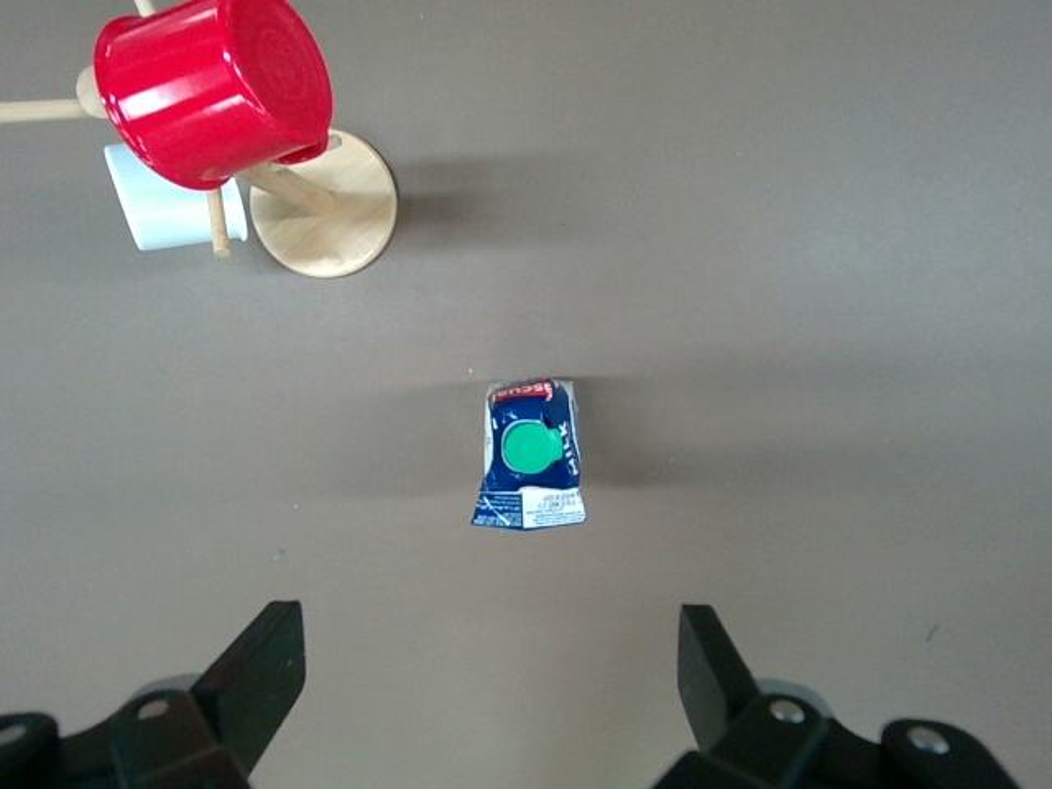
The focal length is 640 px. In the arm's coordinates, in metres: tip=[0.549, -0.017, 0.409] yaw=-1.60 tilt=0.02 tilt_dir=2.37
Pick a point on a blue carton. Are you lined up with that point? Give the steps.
Blue carton: pixel (531, 484)
Where the gripper would land: (519, 467)
Error right in the image ≈ 0.007 m
Error up in the image ≈ -0.011 m
Image right, in the arm's axes = (cos(yaw), sin(yaw)) = (cos(-1.60), sin(-1.60)) = (-0.029, -1.000)
Image up, in the arm's axes = (-sin(yaw), cos(yaw)) = (1.000, -0.029)
Move = error right × image right + error up × image up = 0.007 × (-0.029, -1.000) + (-0.011) × (1.000, -0.029) = (-0.011, -0.007) m
New position = tip + move = (0.549, -0.017) + (-0.011, -0.007) = (0.538, -0.024) m
Length of the move = √((-0.011)² + (-0.007)²) = 0.013 m
Lined up (within 0.02 m)? 0.013 < 0.02, so yes
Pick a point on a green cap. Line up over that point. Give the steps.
Green cap: pixel (531, 444)
Where the gripper would land: (519, 467)
Error right in the image ≈ 0.008 m
Error up in the image ≈ 0.014 m
Image right, in the arm's axes = (cos(yaw), sin(yaw)) = (cos(-1.60), sin(-1.60)) = (-0.029, -1.000)
Image up, in the arm's axes = (-sin(yaw), cos(yaw)) = (1.000, -0.029)
Move = error right × image right + error up × image up = 0.008 × (-0.029, -1.000) + 0.014 × (1.000, -0.029) = (0.014, -0.008) m
New position = tip + move = (0.549, -0.017) + (0.014, -0.008) = (0.563, -0.025) m
Length of the move = √(0.014² + (-0.008)²) = 0.016 m
Lined up already (within 0.02 m)? 0.016 < 0.02, so yes
